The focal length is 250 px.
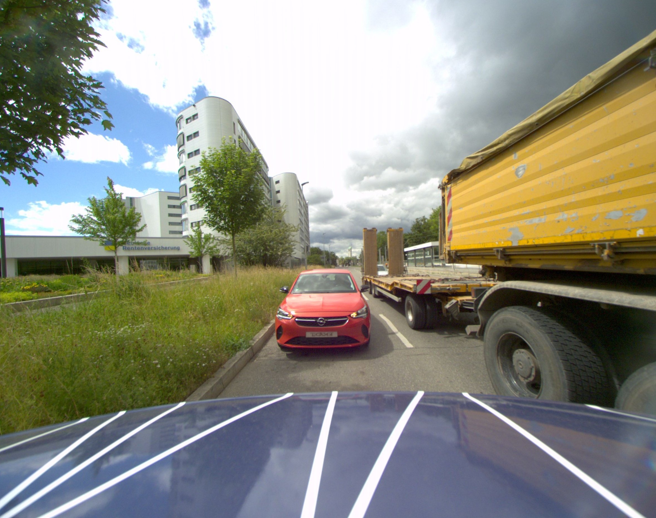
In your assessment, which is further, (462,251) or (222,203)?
(222,203)

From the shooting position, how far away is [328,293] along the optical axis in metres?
7.05

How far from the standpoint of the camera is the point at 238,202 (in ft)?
35.1

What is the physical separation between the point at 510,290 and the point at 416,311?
2663 millimetres

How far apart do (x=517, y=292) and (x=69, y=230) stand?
69.6 ft

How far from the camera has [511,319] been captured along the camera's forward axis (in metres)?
2.75

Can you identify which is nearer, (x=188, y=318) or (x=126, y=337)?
(x=126, y=337)

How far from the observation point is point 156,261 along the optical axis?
137 feet

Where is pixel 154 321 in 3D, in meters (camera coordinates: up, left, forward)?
(-1.32, 3.63, 5.43)

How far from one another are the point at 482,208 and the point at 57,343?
6825 millimetres

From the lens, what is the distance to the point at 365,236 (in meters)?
14.3

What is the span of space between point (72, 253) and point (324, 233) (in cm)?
3938

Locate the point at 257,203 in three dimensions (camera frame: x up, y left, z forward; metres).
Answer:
(2.45, 3.12, 11.47)

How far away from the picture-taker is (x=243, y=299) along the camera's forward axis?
7.46m

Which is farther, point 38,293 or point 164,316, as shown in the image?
point 38,293

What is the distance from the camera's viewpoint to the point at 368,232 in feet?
46.9

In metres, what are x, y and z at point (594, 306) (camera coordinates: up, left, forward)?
(-0.37, -2.06, 1.89)

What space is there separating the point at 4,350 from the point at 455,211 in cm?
648

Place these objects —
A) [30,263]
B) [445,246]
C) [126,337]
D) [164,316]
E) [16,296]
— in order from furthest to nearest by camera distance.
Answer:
[30,263] > [16,296] > [164,316] > [126,337] > [445,246]

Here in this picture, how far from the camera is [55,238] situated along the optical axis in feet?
101

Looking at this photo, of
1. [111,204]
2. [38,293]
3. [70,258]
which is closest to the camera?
[38,293]

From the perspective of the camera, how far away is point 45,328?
5367 mm

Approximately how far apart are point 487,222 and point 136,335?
6044mm
